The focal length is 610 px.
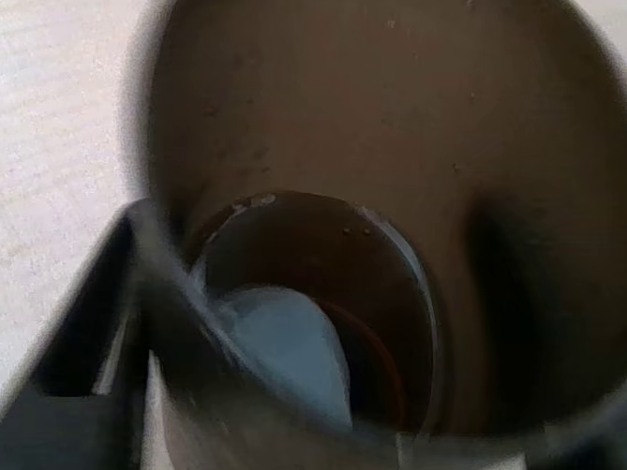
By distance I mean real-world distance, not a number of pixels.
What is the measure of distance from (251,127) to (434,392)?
0.056 m

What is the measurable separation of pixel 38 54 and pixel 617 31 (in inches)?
11.15

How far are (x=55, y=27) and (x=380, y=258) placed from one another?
18.2 centimetres

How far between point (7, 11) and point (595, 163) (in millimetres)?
231

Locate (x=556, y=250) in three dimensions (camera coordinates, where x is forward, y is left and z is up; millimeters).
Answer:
(86, -33, -2)

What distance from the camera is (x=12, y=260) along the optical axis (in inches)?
6.57

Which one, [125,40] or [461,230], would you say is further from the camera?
[125,40]

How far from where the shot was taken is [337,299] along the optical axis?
125mm

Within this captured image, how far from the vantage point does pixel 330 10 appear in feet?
0.296

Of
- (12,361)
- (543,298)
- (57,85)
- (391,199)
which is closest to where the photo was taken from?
(543,298)

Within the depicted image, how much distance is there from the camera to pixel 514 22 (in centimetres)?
8.5

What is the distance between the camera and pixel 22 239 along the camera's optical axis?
0.564 feet

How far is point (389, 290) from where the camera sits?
0.118 m

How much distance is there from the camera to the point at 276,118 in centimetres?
10.2

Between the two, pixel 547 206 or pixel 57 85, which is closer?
pixel 547 206

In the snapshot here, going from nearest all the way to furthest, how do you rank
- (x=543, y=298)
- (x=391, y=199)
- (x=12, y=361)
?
(x=543, y=298) → (x=391, y=199) → (x=12, y=361)

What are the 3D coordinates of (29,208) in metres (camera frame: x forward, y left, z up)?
(0.179, 0.086, 0.008)

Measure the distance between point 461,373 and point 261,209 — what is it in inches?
1.81

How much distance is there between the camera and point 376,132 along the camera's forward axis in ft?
0.345

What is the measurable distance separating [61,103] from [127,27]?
0.168 ft

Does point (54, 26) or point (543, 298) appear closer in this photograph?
point (543, 298)

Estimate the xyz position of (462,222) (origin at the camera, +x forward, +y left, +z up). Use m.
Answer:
(0.102, -0.024, 0.002)

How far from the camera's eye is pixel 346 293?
0.406ft
